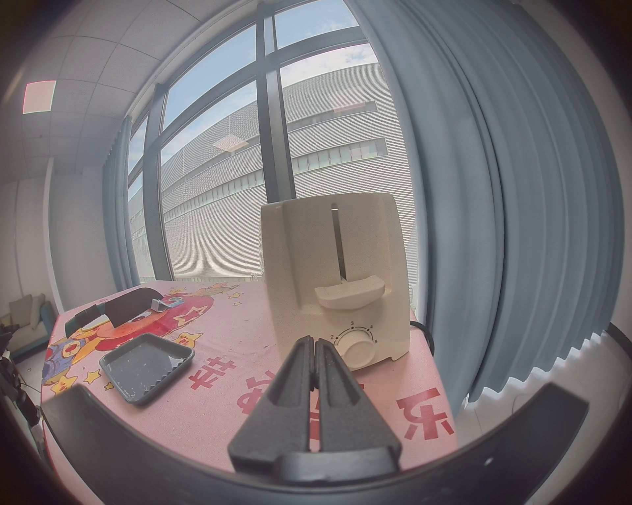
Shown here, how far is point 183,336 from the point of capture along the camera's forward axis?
21.8 cm

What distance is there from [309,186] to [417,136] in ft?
1.713

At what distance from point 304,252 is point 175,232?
1.702 m

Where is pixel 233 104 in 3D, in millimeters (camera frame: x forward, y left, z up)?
(855, 542, 981)

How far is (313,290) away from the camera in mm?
124

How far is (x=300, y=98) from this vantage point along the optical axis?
73.9 cm

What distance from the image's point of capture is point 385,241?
132mm

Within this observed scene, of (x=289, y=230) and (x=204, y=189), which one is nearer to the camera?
(x=289, y=230)

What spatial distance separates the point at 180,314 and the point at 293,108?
104.7 centimetres

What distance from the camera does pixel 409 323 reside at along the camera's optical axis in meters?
0.142

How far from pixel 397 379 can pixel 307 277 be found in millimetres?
124

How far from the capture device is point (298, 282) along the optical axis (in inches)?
4.80

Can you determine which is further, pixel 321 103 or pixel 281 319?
pixel 321 103

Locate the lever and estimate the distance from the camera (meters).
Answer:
(349, 292), 0.118 meters

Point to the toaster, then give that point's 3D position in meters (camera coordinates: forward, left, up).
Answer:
(328, 262), at (0.124, -0.010, -0.008)

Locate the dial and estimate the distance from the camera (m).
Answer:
[356,345], 0.116 m

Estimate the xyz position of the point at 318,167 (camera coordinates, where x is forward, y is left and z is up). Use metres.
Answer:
(0.774, -0.016, 0.406)

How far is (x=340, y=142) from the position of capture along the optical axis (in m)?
0.721

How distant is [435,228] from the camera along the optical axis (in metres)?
0.470
